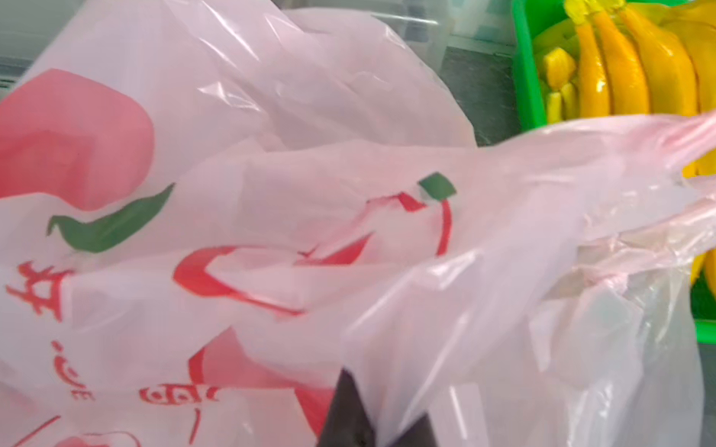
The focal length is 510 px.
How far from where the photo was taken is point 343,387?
0.089m

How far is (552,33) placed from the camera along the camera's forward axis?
1.780ft

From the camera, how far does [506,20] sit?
0.611 meters

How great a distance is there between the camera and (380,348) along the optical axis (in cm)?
9.1

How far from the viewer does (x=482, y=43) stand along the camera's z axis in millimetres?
631

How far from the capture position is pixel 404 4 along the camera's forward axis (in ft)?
1.077

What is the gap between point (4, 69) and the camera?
0.367m

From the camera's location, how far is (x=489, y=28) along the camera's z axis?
24.45 inches

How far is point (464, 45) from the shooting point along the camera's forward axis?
2.076 feet
